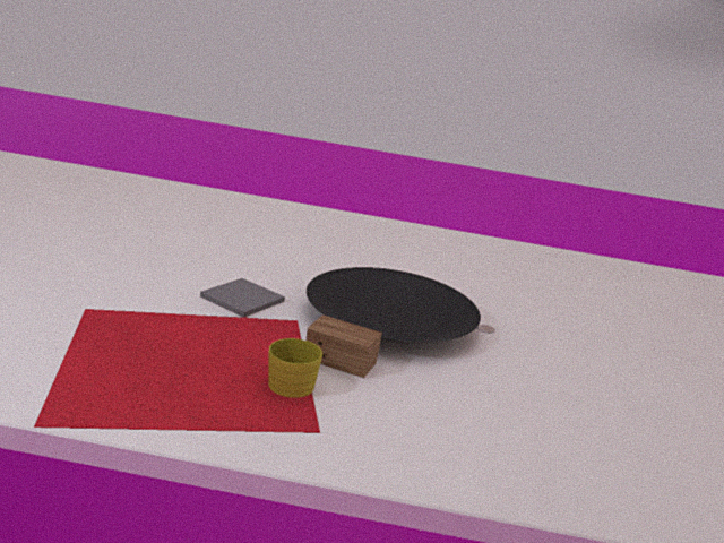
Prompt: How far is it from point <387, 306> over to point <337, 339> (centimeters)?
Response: 21.8

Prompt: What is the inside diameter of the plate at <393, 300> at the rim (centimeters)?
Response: 24.1

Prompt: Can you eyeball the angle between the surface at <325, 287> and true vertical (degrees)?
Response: 62

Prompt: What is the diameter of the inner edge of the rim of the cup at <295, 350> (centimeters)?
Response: 5.5

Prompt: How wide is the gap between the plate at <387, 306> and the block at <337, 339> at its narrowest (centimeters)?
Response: 1.2

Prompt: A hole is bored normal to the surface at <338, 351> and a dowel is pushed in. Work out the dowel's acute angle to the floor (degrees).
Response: 0

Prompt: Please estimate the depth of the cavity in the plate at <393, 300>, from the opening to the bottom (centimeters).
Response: 2.7

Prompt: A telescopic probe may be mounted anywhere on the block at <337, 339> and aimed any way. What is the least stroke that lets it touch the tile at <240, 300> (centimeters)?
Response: 11.1

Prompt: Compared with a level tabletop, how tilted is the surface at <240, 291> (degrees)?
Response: 0

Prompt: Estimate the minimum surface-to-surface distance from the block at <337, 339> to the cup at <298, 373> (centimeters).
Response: 3.3

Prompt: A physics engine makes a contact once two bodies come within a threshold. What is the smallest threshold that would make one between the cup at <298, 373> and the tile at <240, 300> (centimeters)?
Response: 14.5

